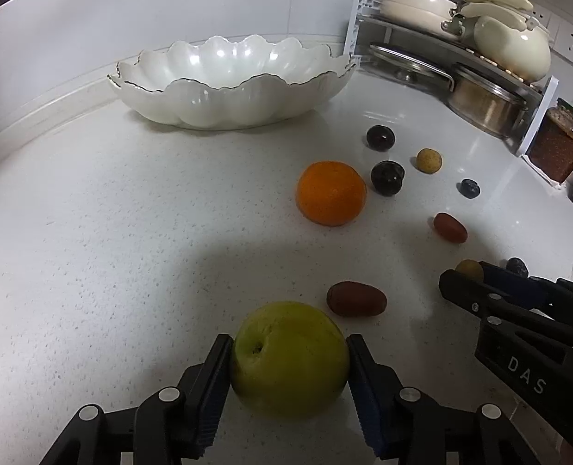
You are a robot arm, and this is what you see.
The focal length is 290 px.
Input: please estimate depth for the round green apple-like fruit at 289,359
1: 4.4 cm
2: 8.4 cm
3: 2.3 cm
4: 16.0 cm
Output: 2: 8.4 cm
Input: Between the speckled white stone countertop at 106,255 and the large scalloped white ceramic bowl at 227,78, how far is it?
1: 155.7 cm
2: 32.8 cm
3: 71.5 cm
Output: 2: 32.8 cm
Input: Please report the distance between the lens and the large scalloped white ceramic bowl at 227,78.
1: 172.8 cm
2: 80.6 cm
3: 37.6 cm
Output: 3: 37.6 cm
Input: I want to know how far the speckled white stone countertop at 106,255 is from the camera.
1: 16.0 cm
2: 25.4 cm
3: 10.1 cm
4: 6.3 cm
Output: 1: 16.0 cm
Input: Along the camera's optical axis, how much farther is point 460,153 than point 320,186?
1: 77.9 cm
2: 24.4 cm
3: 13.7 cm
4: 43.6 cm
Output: 3: 13.7 cm
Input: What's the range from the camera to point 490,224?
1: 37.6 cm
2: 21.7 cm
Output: 2: 21.7 cm
